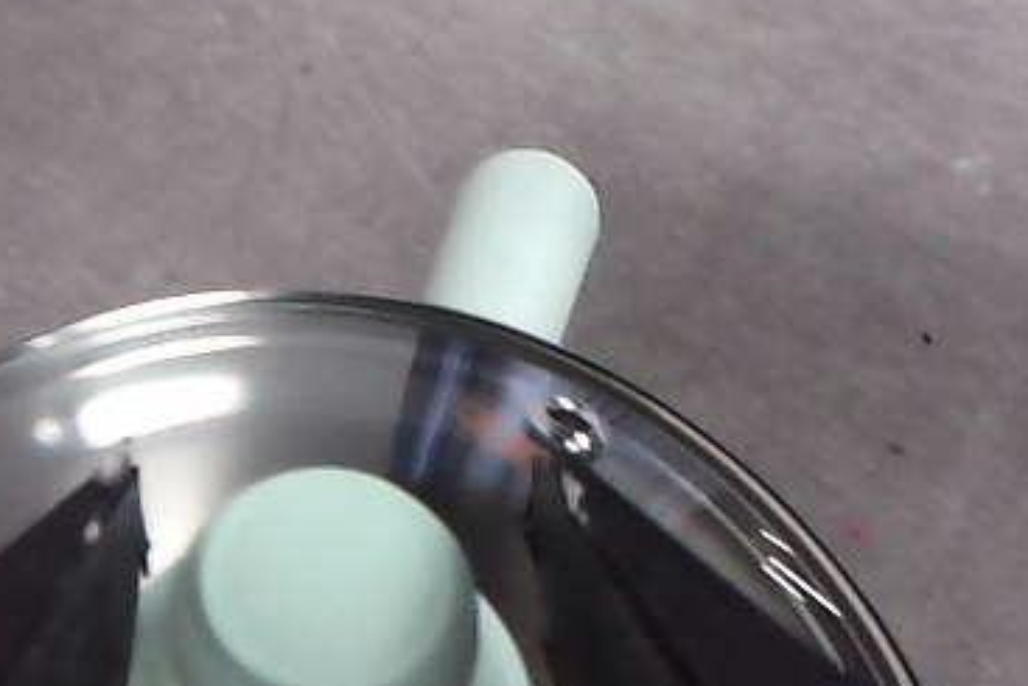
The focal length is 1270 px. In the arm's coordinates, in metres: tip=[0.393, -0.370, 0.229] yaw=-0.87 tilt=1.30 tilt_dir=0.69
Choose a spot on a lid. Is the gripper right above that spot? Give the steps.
Lid: at (225, 387)
Spot straight below the gripper: (353, 542)
Error right in the picture: about -0.018 m
Error up in the picture: about 0.056 m
Picture right, in the arm's axes = (cos(yaw), sin(yaw)) = (cos(-0.87), sin(-0.87)) = (0.645, -0.764)
Picture up, in the arm's axes = (-sin(yaw), cos(yaw)) = (0.764, 0.645)
Move = error right * picture right + error up * picture up = -0.018 * (0.645, -0.764) + 0.056 * (0.764, 0.645) = (0.031, 0.050) m
Target = tip + move = (0.393, -0.370) + (0.031, 0.050) = (0.424, -0.320) m
Length of the move = sqrt(0.031^2 + 0.050^2) = 0.059 m
Lined up (within 0.02 m)? 0.059 >= 0.02, so no
